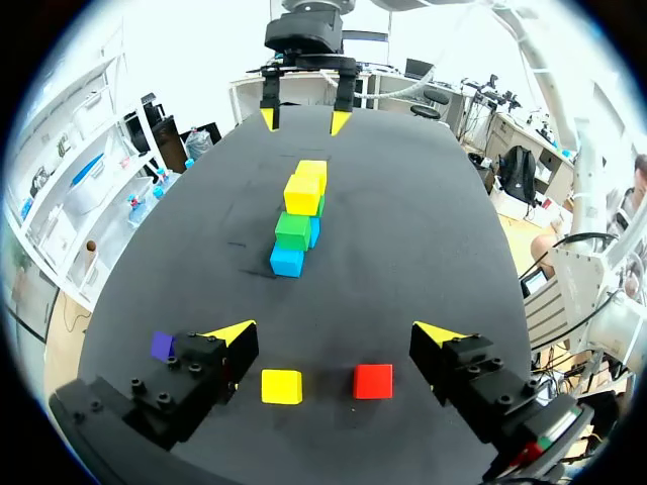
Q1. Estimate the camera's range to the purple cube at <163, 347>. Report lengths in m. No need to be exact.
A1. 0.15

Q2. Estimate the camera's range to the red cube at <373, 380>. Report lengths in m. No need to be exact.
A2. 0.15

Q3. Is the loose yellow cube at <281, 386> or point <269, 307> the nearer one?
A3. loose yellow cube at <281, 386>

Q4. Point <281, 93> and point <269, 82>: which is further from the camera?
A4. point <281, 93>

